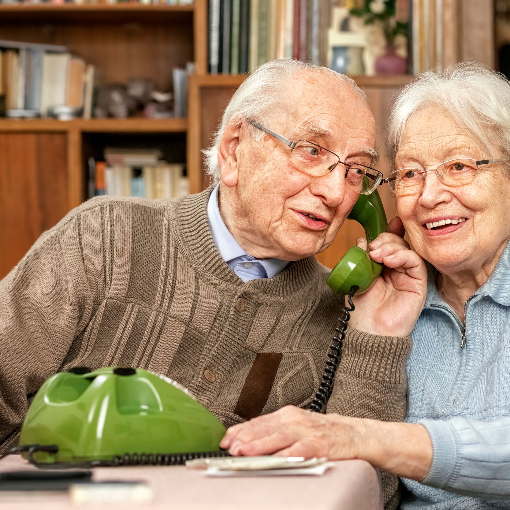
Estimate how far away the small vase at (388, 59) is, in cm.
316.8
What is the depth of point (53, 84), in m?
3.51
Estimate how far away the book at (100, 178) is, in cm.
342.4
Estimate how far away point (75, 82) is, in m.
3.52
